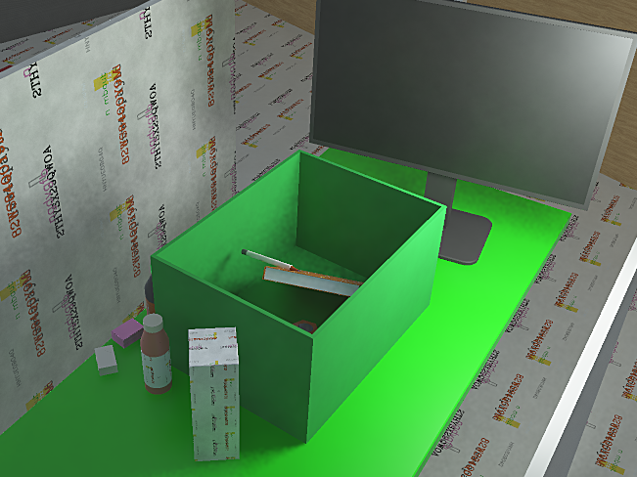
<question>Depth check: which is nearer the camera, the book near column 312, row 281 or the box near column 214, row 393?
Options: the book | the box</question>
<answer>the box</answer>
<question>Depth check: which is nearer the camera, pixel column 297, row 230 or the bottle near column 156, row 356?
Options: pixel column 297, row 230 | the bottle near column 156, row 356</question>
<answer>the bottle near column 156, row 356</answer>
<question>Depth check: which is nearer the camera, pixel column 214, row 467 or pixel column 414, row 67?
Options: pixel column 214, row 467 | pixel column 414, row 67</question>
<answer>pixel column 214, row 467</answer>
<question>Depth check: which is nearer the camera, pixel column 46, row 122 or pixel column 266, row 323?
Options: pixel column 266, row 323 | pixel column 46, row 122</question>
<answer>pixel column 266, row 323</answer>
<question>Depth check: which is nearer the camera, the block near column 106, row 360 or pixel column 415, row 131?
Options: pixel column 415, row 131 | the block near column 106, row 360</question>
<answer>the block near column 106, row 360</answer>
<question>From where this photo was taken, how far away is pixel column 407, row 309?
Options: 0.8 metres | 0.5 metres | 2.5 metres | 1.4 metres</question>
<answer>1.4 metres</answer>
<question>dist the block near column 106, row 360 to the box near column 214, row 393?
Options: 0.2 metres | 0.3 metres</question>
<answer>0.3 metres</answer>
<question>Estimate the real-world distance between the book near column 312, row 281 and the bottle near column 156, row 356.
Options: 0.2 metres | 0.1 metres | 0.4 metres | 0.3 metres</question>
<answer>0.3 metres</answer>
